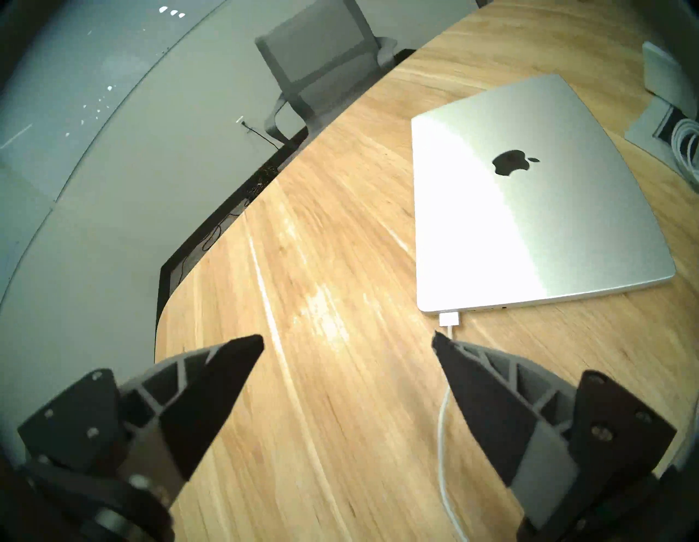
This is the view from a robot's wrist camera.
(1) How far back from the lens is the surface at (258, 506)? Reply in plain English.
Solution: Estimated at 24.2 centimetres.
(2) Guess how far the MacBook at (529, 227) is from the lens. Reply in plain English.
Solution: It's roughly 22.3 centimetres from the lens.
(3) How far are the MacBook at (529, 227) and the surface at (311, 64) from each other? Reply in plain English.
Solution: Roughly 120.2 centimetres in a straight line.
(4) As seen in the photo, which lies farther from the camera: the surface at (423, 334) or the surface at (311, 64)? Reply in plain English.
Solution: The surface at (311, 64) is the more distant one.
